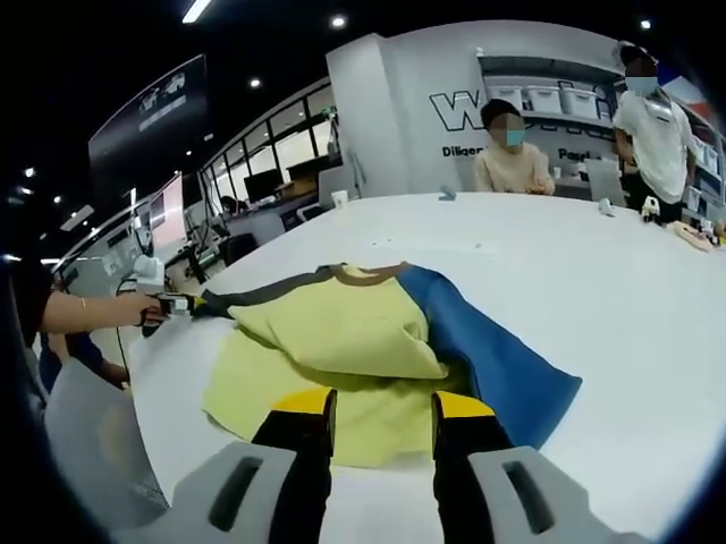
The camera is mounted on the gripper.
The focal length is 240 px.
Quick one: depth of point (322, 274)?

0.44 m.

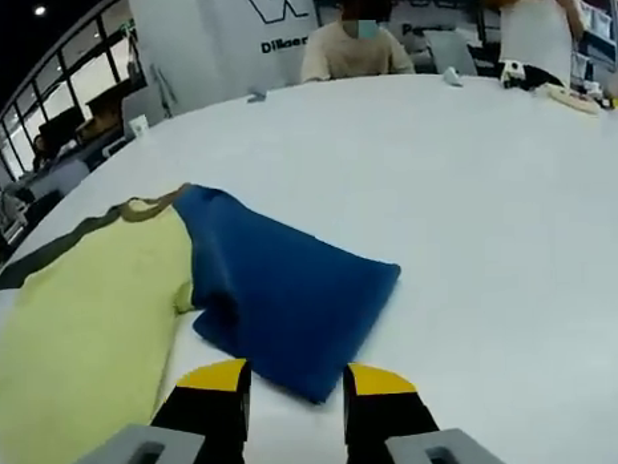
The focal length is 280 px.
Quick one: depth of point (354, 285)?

0.20 m.

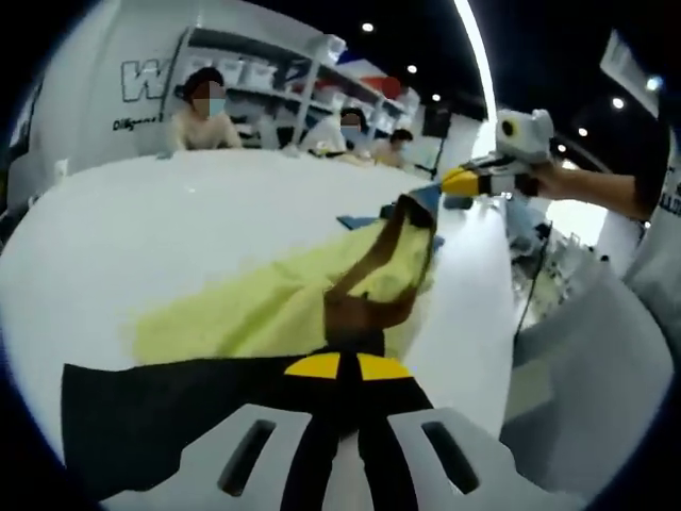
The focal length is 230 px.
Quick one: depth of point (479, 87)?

2.91 m.

